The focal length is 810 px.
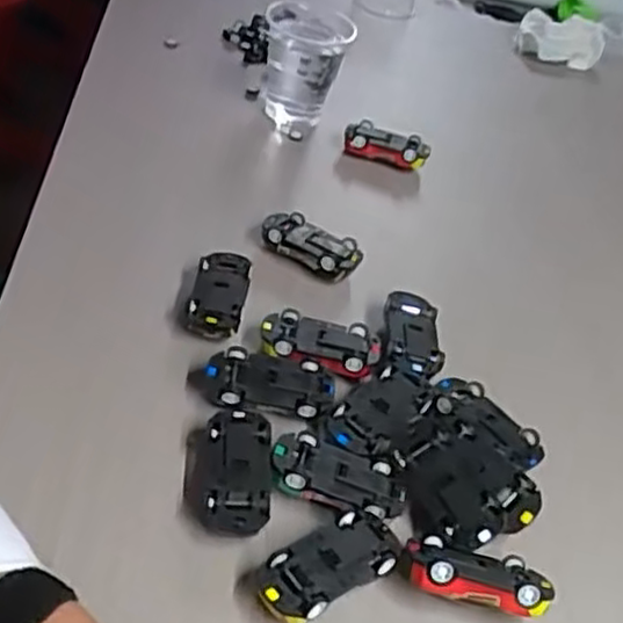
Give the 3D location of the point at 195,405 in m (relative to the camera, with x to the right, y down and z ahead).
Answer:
(-0.059, 0.048, 0.407)

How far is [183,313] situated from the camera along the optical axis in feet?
1.469

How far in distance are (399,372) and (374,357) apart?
0.016 m

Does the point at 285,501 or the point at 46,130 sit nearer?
the point at 285,501

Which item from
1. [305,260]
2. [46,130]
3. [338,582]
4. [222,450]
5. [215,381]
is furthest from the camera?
[46,130]

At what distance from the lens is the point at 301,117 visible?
629 mm

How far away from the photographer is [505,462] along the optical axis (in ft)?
1.292

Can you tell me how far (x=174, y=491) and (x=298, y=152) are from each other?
1.022ft

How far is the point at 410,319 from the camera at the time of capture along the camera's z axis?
0.464 meters

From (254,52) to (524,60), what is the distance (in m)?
0.284

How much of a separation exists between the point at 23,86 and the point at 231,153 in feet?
3.343

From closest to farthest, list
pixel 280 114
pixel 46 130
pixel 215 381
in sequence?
pixel 215 381 → pixel 280 114 → pixel 46 130

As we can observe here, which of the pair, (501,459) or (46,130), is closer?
(501,459)

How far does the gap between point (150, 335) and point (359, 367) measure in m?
0.115

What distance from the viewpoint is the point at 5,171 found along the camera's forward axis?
1.601 metres

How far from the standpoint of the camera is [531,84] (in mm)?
798

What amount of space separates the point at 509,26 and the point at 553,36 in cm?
5.5

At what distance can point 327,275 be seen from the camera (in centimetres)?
49.2

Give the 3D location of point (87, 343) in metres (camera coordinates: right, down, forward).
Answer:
(-0.121, 0.018, 0.436)

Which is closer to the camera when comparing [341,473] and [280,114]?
[341,473]

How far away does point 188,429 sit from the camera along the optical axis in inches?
15.61

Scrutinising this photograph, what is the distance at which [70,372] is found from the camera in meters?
0.419

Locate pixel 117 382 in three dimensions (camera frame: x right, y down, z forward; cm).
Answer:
(-10.0, 3.7, 41.8)
